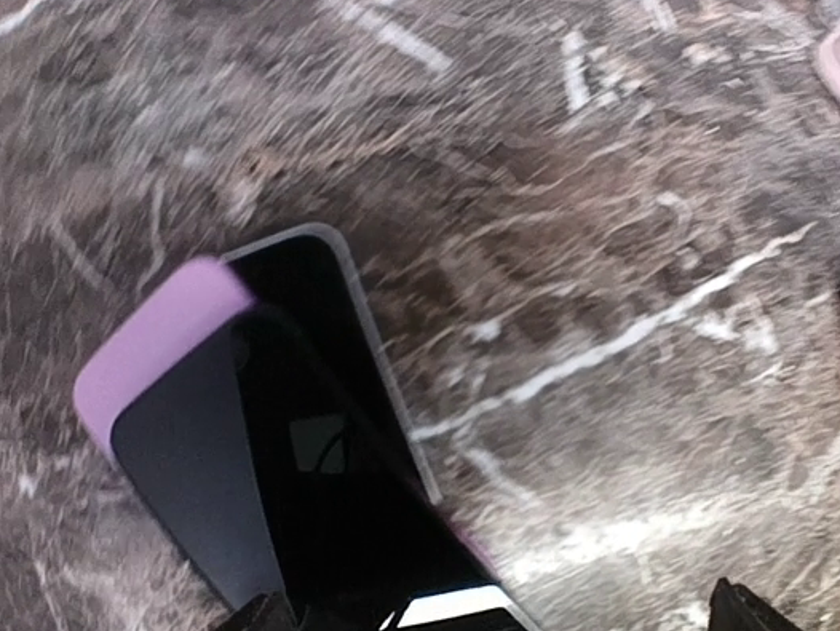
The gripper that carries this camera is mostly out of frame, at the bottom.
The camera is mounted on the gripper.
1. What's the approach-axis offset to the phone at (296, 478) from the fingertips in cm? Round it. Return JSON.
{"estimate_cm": 5}
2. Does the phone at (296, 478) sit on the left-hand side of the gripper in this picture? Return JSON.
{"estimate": true}
